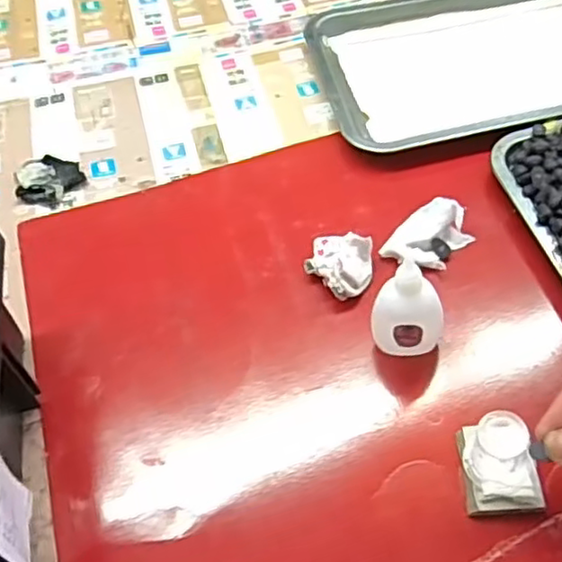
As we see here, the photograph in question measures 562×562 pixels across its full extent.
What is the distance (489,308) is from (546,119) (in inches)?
7.31

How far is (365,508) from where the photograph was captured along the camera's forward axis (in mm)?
379

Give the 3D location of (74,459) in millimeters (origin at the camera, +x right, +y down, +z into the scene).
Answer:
(-124, 108, 425)

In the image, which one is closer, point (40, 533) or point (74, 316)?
point (40, 533)

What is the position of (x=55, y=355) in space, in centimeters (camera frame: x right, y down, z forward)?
(-14.9, 4.9, 46.7)

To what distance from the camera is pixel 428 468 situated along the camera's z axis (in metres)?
0.387

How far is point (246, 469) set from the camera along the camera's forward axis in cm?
40.4

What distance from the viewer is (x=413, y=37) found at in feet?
2.128

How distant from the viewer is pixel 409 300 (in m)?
0.384

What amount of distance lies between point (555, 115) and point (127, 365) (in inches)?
15.36

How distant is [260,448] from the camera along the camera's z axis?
410 millimetres

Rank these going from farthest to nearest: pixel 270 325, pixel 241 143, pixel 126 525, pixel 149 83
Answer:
pixel 149 83 > pixel 241 143 > pixel 270 325 > pixel 126 525

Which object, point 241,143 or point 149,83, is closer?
point 241,143

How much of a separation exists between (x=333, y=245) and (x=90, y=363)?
0.600 ft

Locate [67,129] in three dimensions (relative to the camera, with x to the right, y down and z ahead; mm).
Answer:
(-187, -136, 607)

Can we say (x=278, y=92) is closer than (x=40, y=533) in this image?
No

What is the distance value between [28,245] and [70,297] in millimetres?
68

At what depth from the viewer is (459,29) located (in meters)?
0.648

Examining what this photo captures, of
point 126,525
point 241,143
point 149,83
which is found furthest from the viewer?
point 149,83

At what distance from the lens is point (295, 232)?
0.507 meters

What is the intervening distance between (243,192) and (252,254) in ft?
0.205

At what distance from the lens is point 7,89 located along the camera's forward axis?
648mm

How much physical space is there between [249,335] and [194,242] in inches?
3.83
